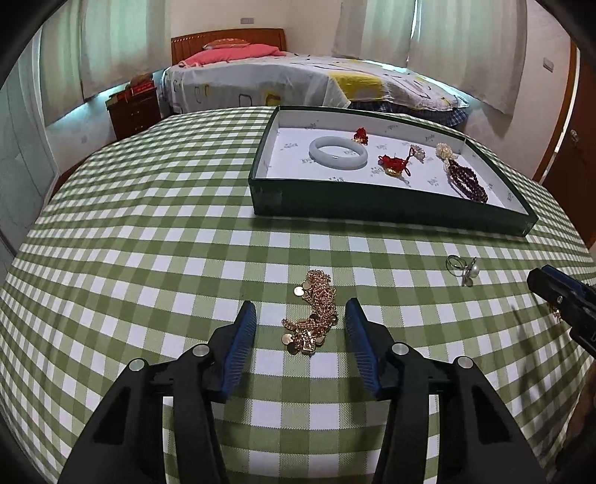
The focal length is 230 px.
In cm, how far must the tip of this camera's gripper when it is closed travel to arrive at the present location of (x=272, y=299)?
1.8

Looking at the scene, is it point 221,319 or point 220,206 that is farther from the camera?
point 220,206

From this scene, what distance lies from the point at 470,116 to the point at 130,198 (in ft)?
6.368

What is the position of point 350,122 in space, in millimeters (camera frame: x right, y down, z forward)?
(73, -189, 299)

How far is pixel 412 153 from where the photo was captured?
27.9 centimetres

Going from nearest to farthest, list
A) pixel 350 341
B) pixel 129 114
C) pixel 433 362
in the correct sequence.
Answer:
1. pixel 433 362
2. pixel 350 341
3. pixel 129 114

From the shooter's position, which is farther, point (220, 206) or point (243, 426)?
point (220, 206)

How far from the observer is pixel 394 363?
0.231 ft

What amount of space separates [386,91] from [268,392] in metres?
0.791

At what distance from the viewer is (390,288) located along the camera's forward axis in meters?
0.141

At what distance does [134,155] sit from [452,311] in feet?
1.446

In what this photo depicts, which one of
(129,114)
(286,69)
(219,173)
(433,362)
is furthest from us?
(129,114)

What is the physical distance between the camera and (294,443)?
0.081 metres

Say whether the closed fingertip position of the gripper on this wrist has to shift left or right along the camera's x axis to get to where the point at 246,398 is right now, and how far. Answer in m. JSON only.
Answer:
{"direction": "left", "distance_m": 0.027}

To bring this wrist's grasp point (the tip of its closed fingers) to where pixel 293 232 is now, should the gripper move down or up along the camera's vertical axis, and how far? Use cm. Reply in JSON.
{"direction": "up", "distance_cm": 4.7}

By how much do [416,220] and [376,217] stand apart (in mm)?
39

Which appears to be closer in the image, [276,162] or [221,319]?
[221,319]

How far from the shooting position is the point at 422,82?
0.997 m

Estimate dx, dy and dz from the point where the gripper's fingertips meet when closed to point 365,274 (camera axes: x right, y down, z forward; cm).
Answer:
(4.3, -1.8, 1.7)

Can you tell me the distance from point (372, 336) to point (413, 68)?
2.003m

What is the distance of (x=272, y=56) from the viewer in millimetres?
1532

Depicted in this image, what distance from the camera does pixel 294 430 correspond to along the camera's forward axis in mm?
86

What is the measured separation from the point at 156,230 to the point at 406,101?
90.1 cm

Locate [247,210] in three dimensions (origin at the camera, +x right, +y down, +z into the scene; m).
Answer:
(-0.045, -0.032, 0.183)

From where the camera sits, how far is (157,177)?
0.216 meters

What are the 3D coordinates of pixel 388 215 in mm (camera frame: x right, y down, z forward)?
(71, -27, 176)

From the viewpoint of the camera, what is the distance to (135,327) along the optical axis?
0.111 metres
